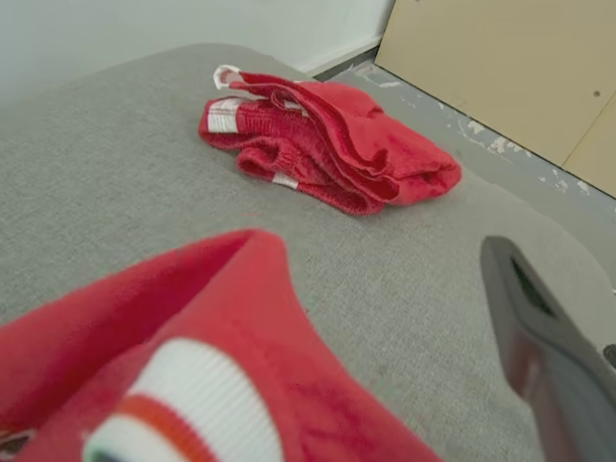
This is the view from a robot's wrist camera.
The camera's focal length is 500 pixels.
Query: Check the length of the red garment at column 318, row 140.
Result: Around 195 millimetres.
